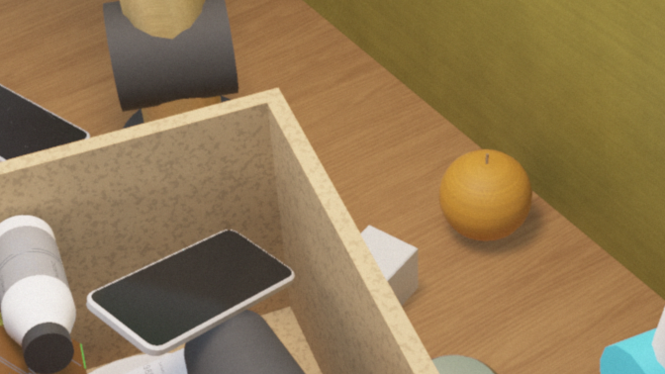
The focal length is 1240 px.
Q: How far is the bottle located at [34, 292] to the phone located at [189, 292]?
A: roughly 10.5 cm
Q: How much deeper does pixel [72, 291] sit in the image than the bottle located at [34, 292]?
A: roughly 15.3 cm
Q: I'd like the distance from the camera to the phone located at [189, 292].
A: roughly 82.8 cm
